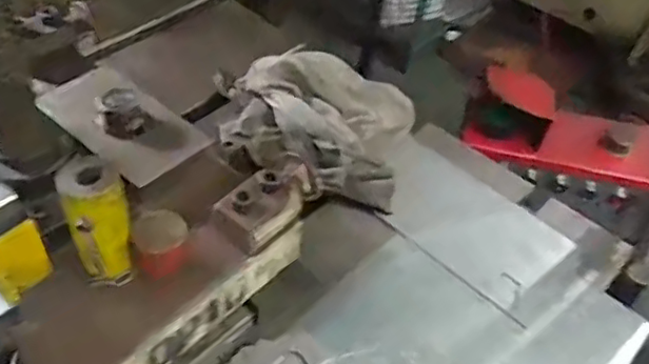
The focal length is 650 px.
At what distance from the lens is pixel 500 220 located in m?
0.731

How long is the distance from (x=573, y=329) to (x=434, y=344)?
0.148 meters

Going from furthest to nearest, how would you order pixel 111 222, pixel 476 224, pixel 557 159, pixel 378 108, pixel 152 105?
pixel 557 159
pixel 378 108
pixel 476 224
pixel 152 105
pixel 111 222

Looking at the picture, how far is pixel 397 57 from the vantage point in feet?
9.554

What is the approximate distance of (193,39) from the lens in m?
1.011

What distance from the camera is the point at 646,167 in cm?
121.3

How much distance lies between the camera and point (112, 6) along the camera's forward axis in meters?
1.045

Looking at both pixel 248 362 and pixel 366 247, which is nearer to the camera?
pixel 248 362

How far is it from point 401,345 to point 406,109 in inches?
12.77

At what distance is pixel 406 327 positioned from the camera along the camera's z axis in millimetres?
629

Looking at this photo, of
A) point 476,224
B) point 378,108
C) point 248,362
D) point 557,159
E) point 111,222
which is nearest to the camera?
point 111,222

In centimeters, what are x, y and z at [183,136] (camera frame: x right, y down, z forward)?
(-12.5, -4.1, 57.9)

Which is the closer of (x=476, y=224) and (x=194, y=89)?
(x=476, y=224)

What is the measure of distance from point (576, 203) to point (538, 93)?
0.261 metres

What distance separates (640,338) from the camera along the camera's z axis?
2.094ft

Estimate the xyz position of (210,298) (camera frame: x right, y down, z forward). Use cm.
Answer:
(-8.8, 9.0, 49.9)

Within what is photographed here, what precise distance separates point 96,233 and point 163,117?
0.177 m

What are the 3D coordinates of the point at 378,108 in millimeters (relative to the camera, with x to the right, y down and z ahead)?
(68, -92, 818)

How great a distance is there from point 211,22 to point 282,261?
56.8cm

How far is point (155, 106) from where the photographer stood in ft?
1.977

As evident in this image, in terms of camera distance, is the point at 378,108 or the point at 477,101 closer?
the point at 378,108

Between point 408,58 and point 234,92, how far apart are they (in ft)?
7.106

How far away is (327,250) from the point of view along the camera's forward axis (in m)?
0.739
